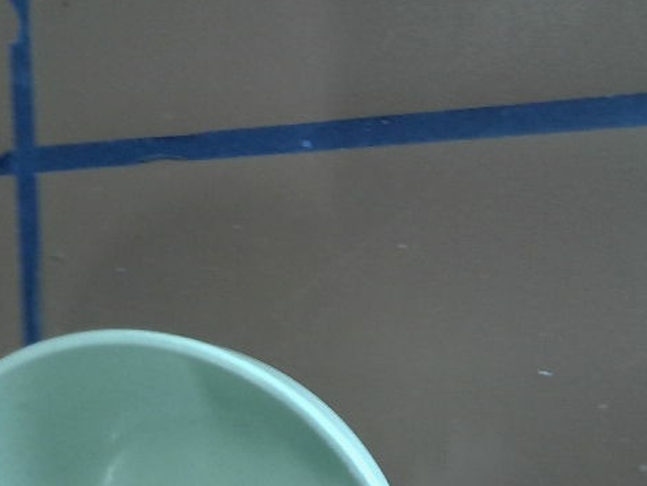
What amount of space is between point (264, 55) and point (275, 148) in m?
0.033

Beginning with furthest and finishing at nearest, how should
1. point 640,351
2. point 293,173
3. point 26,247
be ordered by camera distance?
point 26,247
point 293,173
point 640,351

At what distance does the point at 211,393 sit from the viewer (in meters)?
0.193

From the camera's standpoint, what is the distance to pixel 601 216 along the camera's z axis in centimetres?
19.2

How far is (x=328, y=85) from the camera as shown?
218 mm

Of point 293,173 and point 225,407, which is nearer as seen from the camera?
point 225,407

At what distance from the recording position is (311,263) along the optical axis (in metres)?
0.218

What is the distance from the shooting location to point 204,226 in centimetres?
23.0

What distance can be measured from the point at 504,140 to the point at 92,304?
160mm

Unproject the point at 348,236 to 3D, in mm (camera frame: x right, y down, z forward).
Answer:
(8, -2, 214)

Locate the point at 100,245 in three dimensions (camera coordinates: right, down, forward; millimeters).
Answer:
(-83, 1, 242)

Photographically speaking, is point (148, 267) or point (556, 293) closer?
point (556, 293)

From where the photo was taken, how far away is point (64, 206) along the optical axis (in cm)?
24.6

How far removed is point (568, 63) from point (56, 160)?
0.186m

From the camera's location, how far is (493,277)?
200 mm

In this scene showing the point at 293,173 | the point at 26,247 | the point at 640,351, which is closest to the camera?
the point at 640,351

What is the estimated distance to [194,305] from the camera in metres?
0.230

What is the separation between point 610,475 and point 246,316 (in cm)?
13.0

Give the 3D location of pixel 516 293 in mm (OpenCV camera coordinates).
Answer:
(62, 16, 198)

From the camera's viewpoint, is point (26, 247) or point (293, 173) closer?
point (293, 173)

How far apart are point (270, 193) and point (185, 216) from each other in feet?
0.109

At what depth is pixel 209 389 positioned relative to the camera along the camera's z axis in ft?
0.633

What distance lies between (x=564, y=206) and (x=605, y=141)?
0.023m
